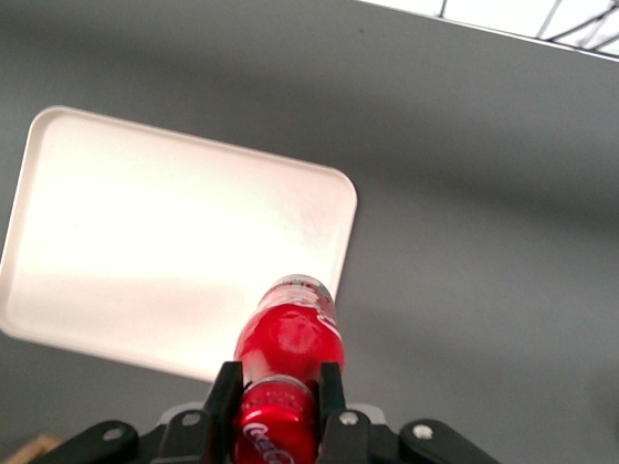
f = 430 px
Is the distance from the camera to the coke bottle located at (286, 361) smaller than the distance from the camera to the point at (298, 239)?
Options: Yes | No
Yes
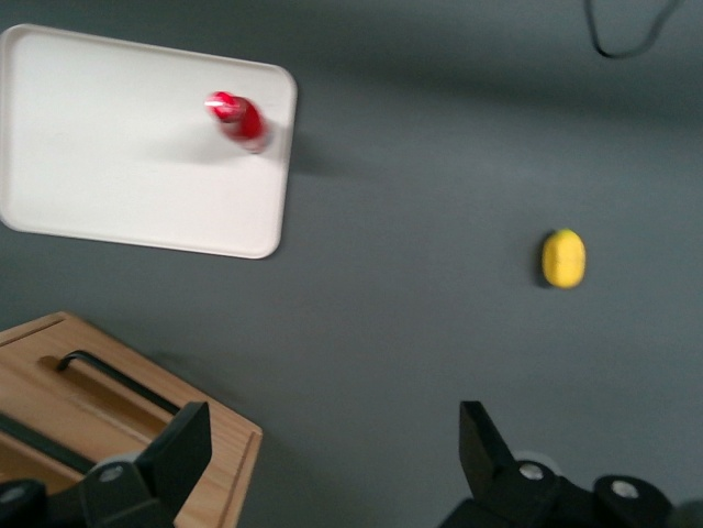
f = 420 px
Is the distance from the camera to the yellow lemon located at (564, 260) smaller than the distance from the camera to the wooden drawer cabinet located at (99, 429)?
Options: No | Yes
No
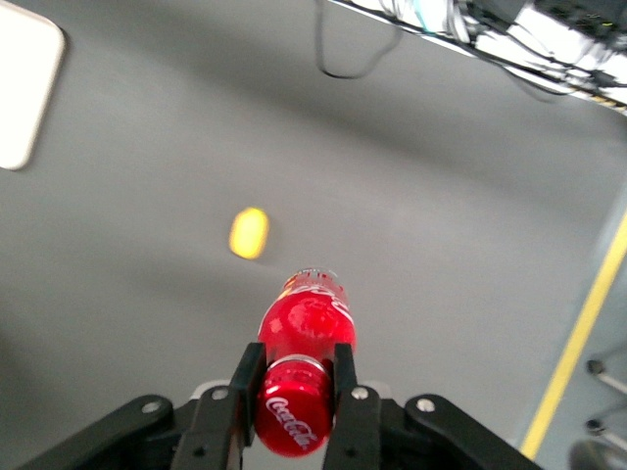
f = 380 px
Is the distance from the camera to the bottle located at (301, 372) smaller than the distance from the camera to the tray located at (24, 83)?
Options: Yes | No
Yes
